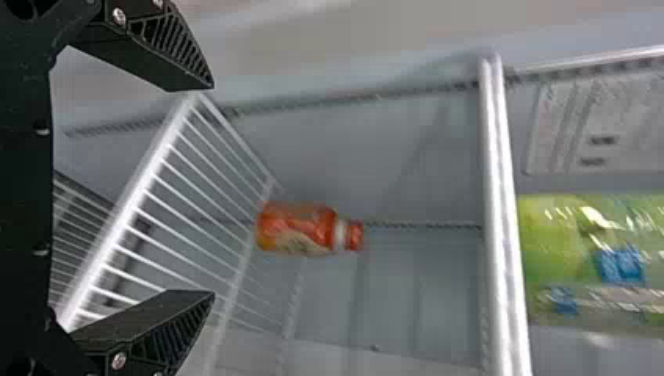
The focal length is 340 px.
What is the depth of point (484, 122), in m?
0.218
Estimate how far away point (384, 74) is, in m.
0.304
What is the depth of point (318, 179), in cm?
47.7
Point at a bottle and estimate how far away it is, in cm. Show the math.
Position in the image: (301, 229)
Opposite edges: (257, 227), (362, 233)
Apparent size = sqrt((362 - 257)**2 + (233 - 227)**2) = 105 px
True size ~ 12.8 cm
Depth = focal length * true size / apparent size = 340 * 12.8 / 105 = 41.4 cm
